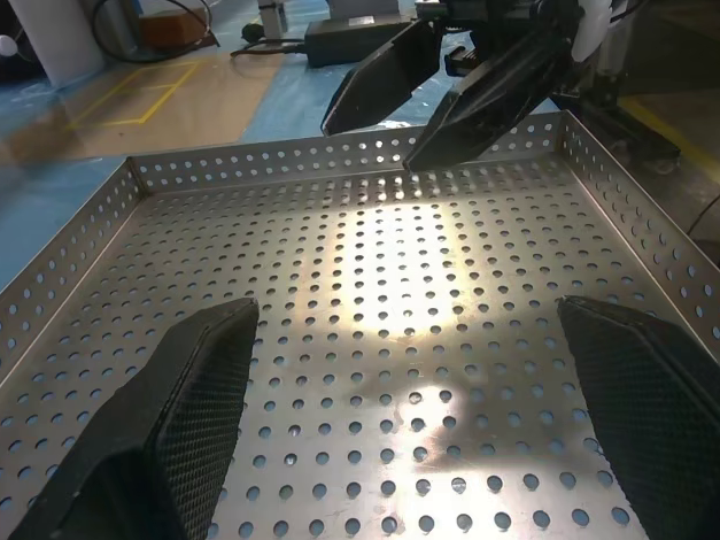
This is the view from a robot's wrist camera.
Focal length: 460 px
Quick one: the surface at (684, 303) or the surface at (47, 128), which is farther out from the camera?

It would be the surface at (47, 128).

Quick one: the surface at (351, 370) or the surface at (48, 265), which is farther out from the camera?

It would be the surface at (48, 265).

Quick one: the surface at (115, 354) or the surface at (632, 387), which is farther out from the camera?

It would be the surface at (115, 354).

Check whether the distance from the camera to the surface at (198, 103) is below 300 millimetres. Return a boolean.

False

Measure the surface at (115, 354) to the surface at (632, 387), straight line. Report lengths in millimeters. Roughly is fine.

279 millimetres

